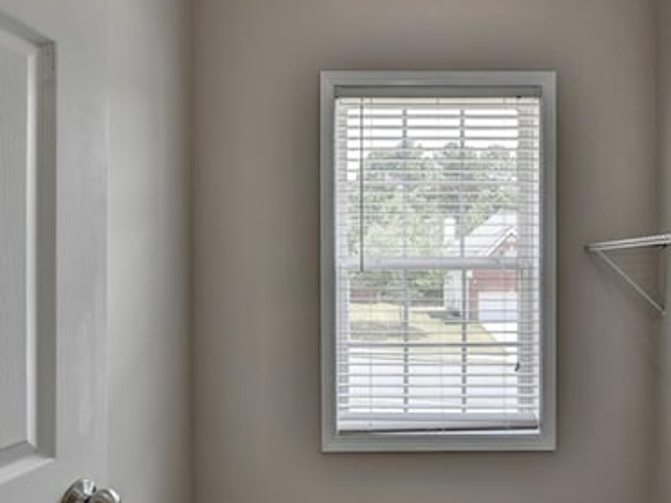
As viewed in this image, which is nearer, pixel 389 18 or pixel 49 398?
pixel 49 398

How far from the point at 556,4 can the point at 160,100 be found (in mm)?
1479

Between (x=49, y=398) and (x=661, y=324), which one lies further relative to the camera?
(x=661, y=324)

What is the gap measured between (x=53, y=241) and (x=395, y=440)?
171cm

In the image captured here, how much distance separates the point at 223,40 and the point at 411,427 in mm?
1598

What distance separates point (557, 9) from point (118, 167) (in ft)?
5.53

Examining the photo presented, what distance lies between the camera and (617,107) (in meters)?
2.38

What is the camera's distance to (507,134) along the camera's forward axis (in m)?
2.35

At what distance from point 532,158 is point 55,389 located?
6.25ft

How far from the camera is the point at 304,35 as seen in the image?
2.44m

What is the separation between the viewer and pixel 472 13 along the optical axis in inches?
94.9

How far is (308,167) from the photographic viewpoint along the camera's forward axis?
95.5 inches

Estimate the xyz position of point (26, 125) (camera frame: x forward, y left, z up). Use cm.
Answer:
(87, 40, 16)

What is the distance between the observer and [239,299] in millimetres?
2430

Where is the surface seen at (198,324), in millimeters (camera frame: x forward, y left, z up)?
(2429, 510, -276)

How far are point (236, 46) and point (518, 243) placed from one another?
1.28m

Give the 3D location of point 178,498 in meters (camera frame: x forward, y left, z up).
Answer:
(2.24, 0.54, -0.86)

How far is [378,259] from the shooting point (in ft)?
7.79

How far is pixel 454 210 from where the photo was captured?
236 centimetres

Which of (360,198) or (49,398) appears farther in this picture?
(360,198)

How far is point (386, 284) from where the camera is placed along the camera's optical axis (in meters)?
2.38
